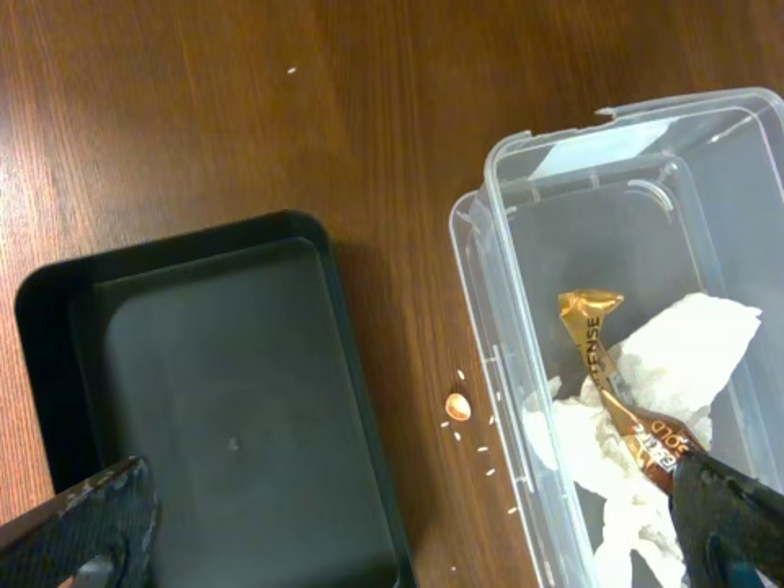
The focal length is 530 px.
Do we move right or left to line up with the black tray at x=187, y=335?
left
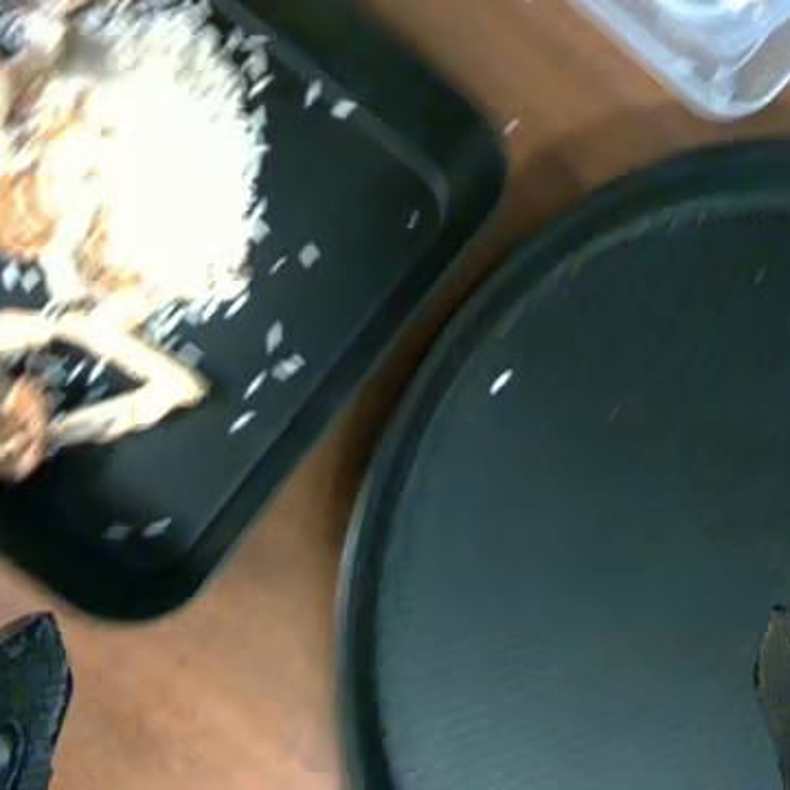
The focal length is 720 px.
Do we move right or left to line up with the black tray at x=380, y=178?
left
